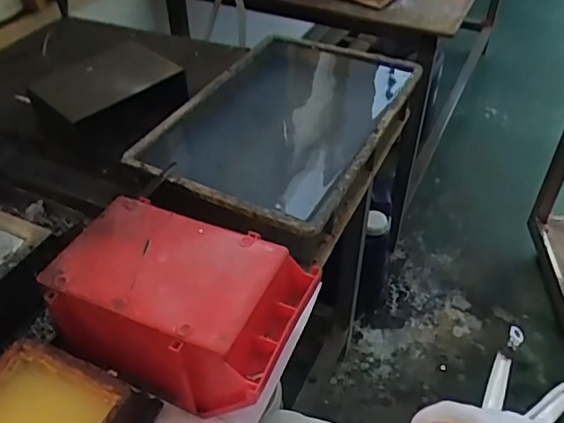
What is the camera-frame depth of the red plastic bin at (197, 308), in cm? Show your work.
Edges: (48, 264), (270, 379)
Real span across the view ≈ 25.4 cm
Apparent span = √((270 − 48)² + (379 − 264)²) = 250 px
Focal length ≈ 550 px
Distance = focal length × real span / apparent span = 550 × 25.4 / 250 = 55.9 cm
